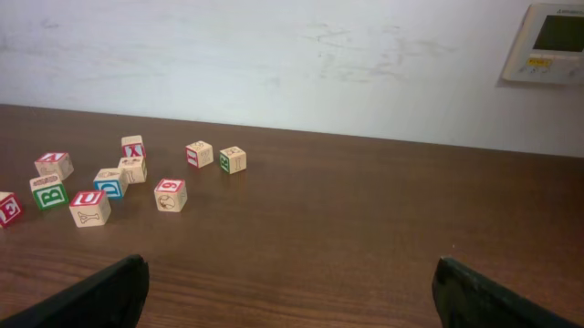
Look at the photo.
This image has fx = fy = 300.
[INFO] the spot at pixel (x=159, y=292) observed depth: 27.6 cm
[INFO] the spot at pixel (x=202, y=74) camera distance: 60.0 cm
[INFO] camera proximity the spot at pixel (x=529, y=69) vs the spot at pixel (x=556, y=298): the spot at pixel (x=556, y=298)
